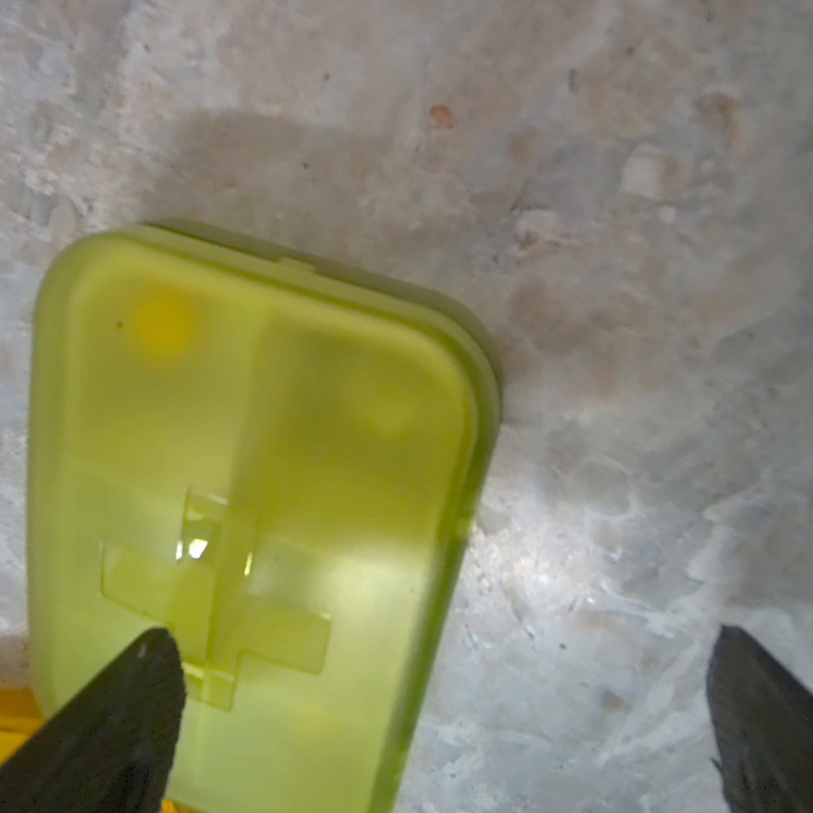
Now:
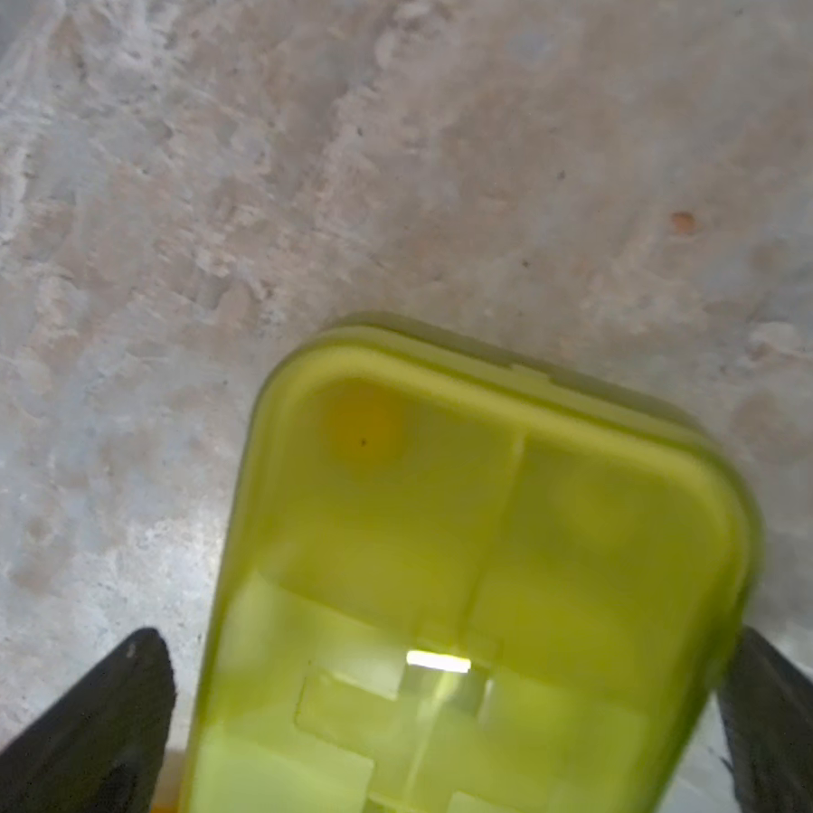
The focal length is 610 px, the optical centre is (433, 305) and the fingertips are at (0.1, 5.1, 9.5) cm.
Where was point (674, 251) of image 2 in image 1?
[436, 145]
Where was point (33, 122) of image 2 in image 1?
out of view
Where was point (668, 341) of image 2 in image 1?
[442, 234]
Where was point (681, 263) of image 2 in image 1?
[444, 156]
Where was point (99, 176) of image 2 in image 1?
out of view
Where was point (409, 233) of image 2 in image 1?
[200, 143]
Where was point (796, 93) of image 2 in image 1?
out of view
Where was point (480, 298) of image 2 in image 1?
[270, 202]
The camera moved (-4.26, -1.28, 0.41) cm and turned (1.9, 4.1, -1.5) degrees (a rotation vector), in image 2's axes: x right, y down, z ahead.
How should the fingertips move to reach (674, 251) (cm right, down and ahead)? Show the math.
Match in image 1: (436, 145)
Lens distortion: small
Without the rotation = (436, 145) rotated by (-1.9, -4.1, 1.5) degrees = (396, 166)
Parallax in x = 396 − 674 = -278 px
Pixels from centre = 396 − 433 = -37 px
Depth = (focal length × move right − pixels from centre × move ahead) ÷ parallax = (610 × (-4.26) − (-37) × 0.41) ÷ (-278) = (-2598.6 − (-15.17)) ÷ (-278) = -2583.43 ÷ (-278) = 9.3 cm
Right of the camera = (x − centre x) × depth ÷ focal length = (674 − 433) × 9.3 ÷ 610 = 3.7 cm
Down from the camera = (y − centre y) × depth ÷ focal length = (251 − 305) × 9.3 ÷ 610 = -0.8 cm
From the fingertips = (right, down, depth) − fingertips = (3.7, -0.8, 9.3) − (0.1, 5.1, 9.5) = (3.6, -5.9, -0.2) cm
Is that point where the fingertips would close? no
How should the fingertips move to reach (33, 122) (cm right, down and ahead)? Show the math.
Match in image 1: out of view, so can't triangulate
Depth ≈ 10.2 cm
Right of the camera ≈ -6.7 cm
Down from the camera ≈ -2.9 cm
From the fingertips = (right, down, depth) − fingertips = (-6.7, -2.9, 10.2) − (0.1, 5.1, 9.5) = (-6.8, -8.0, 0.7) cm
Is that point where the fingertips would close? no
